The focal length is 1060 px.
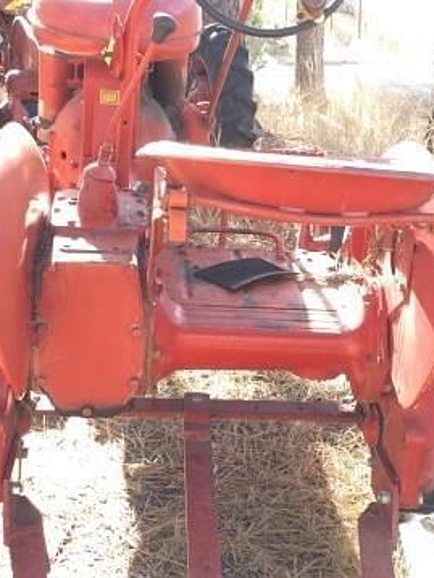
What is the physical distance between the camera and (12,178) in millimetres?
2289

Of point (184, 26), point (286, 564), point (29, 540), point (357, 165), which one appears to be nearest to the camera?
point (357, 165)

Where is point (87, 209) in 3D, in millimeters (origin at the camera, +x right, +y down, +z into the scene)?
(-322, -200, 2643)

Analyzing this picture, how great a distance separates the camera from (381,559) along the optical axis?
2.48 meters

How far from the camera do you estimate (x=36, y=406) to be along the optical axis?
9.53ft

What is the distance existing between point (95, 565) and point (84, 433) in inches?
30.9

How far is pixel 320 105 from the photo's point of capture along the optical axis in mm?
9371

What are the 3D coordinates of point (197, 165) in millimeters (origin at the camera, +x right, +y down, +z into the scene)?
(-36, -232, 1977)

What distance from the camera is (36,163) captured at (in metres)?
2.48

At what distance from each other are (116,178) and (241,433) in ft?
3.99

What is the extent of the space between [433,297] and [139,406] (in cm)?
107

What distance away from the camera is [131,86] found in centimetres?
292

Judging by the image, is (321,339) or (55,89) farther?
(55,89)

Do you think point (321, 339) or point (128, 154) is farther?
point (128, 154)

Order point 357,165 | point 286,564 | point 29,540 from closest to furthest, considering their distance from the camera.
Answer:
point 357,165 < point 29,540 < point 286,564

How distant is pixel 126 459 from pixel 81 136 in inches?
44.4

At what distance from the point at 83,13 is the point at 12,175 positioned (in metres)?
1.52

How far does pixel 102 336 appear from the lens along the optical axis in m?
2.43

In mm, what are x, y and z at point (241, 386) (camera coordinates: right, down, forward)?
(98, 392, 4281)

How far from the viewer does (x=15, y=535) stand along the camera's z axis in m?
2.48

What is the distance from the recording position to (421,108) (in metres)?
9.30

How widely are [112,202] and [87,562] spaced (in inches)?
43.1

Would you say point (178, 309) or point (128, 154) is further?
point (128, 154)
